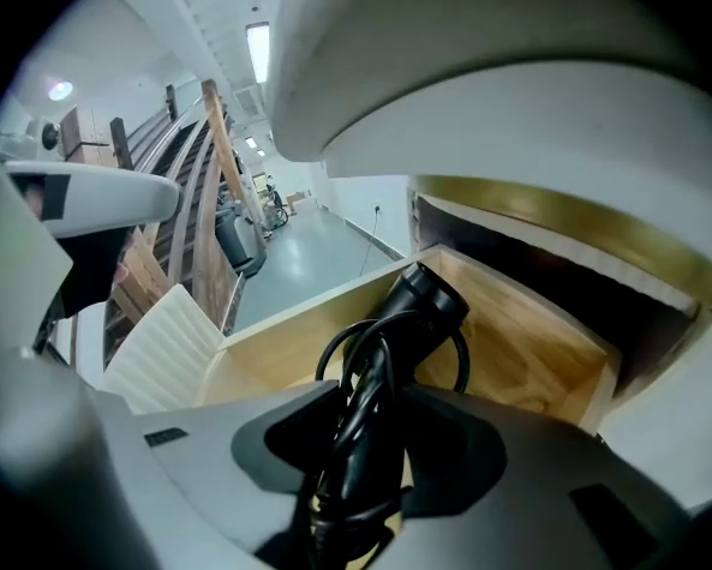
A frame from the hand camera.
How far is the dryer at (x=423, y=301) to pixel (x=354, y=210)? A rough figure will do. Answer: 82 inches.
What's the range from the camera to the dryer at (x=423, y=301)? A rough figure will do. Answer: 5 inches.
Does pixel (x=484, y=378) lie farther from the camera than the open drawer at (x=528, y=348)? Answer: Yes.
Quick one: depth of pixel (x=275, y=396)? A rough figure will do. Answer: 3 inches.
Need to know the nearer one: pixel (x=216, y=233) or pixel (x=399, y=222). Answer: Pixel (x=399, y=222).
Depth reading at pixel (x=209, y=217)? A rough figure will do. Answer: 49 inches.
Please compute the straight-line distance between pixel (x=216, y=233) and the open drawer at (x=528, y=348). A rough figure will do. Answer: 80 inches.
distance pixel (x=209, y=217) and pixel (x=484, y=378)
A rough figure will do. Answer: 74 inches.
